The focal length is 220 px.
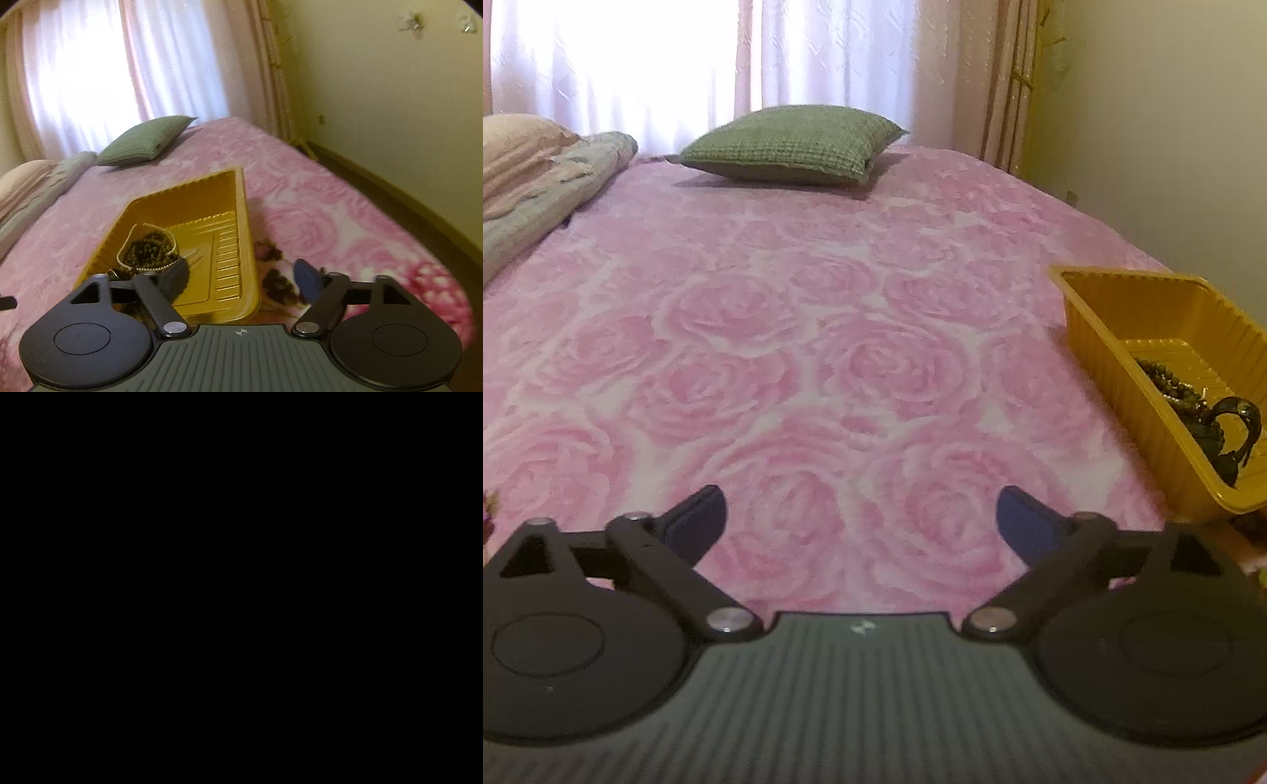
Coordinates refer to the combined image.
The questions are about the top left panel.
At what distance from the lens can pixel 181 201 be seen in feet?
1.170

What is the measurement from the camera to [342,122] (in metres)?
1.512

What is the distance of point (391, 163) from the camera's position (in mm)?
1142

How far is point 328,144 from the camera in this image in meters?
1.792

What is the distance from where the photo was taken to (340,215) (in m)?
0.295

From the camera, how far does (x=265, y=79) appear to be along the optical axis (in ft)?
5.545

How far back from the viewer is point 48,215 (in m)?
0.642

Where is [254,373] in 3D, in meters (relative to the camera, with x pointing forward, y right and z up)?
(0.040, 0.003, -0.036)

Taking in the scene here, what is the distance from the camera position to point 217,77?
1.648 meters

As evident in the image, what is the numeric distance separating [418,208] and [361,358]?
139.6 centimetres

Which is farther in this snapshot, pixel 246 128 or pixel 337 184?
pixel 246 128

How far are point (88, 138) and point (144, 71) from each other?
0.794 metres

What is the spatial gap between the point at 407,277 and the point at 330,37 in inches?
65.86

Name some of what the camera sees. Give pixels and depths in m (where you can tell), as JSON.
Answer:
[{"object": "pink rose-patterned bedspread", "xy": [347, 217], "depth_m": 0.288}, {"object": "dark beaded jewelry", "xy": [150, 248], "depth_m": 0.295}, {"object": "pale thin chain", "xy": [127, 244]}, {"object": "ribbed yellow plastic tray", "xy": [236, 241]}]

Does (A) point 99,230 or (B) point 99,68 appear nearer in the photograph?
(A) point 99,230

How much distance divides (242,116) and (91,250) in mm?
1754

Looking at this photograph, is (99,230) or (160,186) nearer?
(99,230)

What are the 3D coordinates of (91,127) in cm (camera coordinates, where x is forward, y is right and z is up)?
(158.6, -135.1, 72.2)
